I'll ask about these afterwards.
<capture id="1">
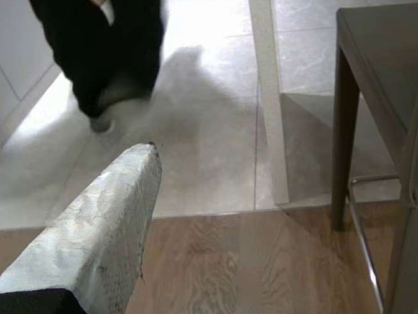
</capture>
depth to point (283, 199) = 43 inches
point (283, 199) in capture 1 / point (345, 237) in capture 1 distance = 8 inches
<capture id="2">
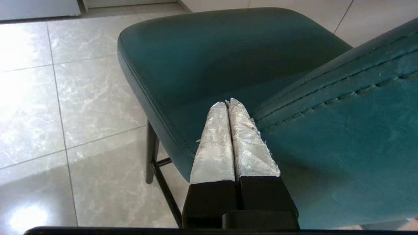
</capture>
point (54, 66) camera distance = 44 inches
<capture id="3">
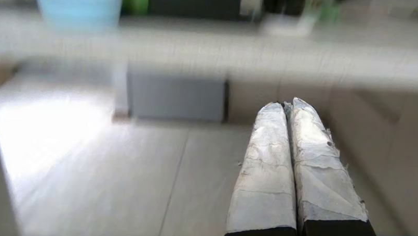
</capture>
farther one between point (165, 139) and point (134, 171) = Point (165, 139)
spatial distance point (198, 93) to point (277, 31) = 65 inches
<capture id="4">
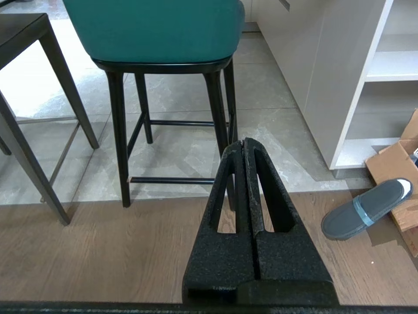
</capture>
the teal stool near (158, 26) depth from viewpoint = 23 inches
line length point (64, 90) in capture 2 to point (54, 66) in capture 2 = 9 inches
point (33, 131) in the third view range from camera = 84 inches
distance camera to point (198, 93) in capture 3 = 88 inches
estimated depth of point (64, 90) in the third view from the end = 40 inches
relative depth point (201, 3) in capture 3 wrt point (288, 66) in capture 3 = 6 inches
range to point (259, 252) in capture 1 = 39 inches
